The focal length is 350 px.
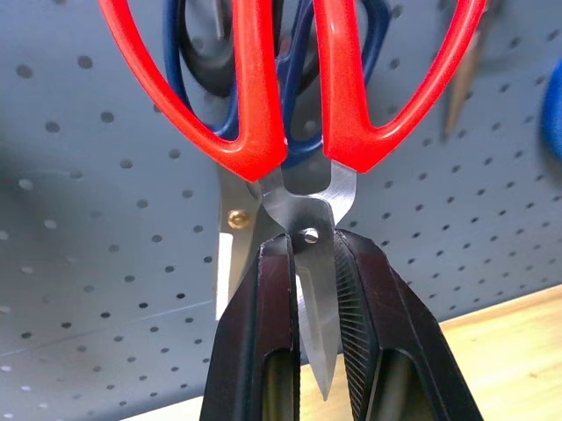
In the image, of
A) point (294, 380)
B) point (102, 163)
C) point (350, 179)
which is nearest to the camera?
point (294, 380)

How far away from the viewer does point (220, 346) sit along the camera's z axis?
6.4 cm

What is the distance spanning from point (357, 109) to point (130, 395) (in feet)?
1.04

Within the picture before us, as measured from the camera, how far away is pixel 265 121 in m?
0.07

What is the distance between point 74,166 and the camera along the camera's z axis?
18.5cm

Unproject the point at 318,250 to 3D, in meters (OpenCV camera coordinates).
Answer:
(0.011, 0.011, 0.103)

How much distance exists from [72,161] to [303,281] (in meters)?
0.15

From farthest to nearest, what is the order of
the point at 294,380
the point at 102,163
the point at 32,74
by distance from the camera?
the point at 102,163 > the point at 32,74 > the point at 294,380

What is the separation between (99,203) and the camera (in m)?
0.20

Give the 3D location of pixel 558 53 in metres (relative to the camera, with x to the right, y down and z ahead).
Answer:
(0.172, -0.100, 0.211)

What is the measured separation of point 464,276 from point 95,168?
12.25 inches

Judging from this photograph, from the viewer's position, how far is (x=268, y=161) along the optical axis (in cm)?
8.1

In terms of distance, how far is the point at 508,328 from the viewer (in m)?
0.30

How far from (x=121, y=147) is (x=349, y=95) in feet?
0.49

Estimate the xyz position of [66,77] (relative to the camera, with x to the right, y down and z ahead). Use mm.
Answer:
(-102, -65, 164)

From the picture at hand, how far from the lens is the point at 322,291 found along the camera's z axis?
109mm

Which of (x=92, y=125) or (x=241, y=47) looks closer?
(x=241, y=47)

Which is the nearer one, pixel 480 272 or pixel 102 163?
pixel 102 163

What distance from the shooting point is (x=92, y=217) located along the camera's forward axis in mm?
203

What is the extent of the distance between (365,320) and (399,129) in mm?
44

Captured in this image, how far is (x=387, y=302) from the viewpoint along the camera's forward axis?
68 mm

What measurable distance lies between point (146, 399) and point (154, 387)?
16 mm

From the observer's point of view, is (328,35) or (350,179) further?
(350,179)
